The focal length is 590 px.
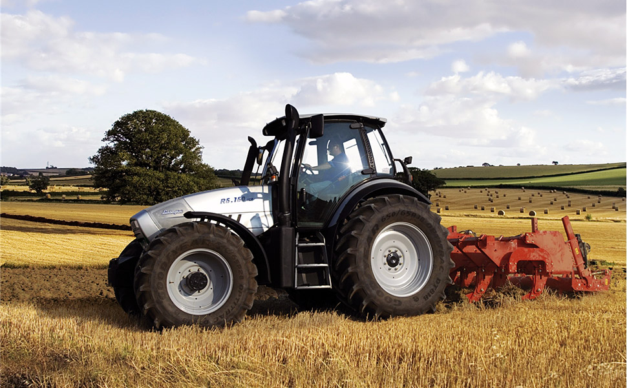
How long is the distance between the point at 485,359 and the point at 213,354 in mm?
2504

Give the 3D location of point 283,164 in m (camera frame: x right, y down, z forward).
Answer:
(-0.36, -0.35, 7.09)

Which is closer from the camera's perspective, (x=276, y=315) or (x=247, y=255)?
(x=247, y=255)

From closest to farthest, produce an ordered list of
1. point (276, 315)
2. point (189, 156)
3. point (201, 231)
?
point (201, 231)
point (276, 315)
point (189, 156)

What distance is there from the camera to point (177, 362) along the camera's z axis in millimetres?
5371

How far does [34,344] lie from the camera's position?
257 inches

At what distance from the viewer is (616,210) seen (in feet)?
129

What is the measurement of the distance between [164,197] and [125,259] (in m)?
19.4

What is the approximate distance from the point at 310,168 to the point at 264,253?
4.01ft

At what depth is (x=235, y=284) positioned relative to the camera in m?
6.64

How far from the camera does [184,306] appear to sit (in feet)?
21.7

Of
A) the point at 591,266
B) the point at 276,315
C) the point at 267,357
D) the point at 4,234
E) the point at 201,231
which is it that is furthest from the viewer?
the point at 4,234

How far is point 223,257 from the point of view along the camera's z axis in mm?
6613

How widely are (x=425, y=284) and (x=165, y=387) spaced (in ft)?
12.3

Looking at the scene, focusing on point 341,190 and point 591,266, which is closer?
point 341,190

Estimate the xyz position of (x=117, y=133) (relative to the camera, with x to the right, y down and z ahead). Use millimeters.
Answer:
(-9053, -2798, 27469)

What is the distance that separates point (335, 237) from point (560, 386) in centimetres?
313

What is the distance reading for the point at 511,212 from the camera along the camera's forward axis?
4088 cm

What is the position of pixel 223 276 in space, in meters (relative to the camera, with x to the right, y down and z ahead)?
(-1.01, 0.93, 6.73)

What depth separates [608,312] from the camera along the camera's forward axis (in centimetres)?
771

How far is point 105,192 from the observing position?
2842 cm

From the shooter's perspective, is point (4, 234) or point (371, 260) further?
point (4, 234)

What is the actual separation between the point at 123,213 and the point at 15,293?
27485 millimetres
